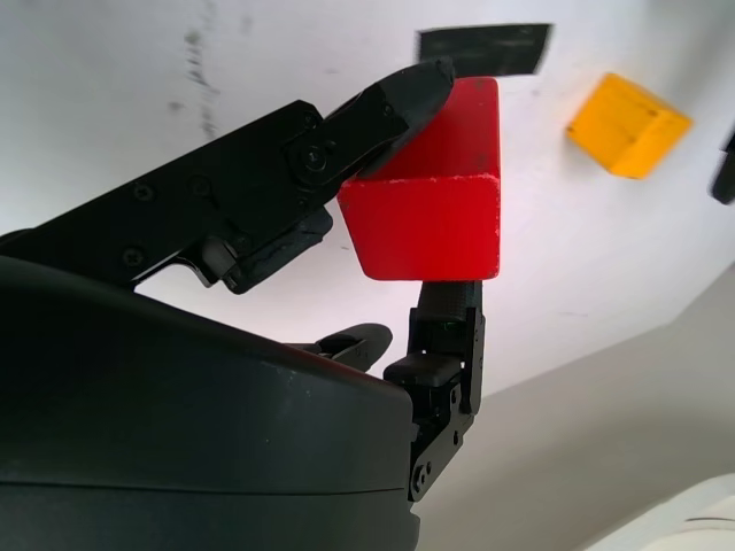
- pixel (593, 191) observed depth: 16 in
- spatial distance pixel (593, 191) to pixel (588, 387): 21 in
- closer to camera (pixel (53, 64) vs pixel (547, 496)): pixel (53, 64)
